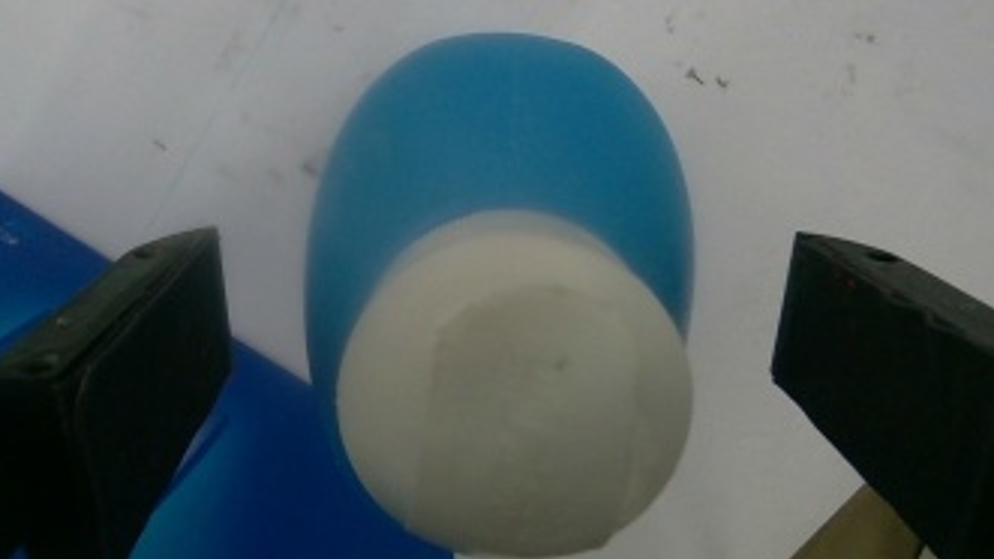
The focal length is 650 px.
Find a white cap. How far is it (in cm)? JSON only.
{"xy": [518, 380], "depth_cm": 4.9}
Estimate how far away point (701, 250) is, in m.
0.249
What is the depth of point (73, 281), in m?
0.228
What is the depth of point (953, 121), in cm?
23.9
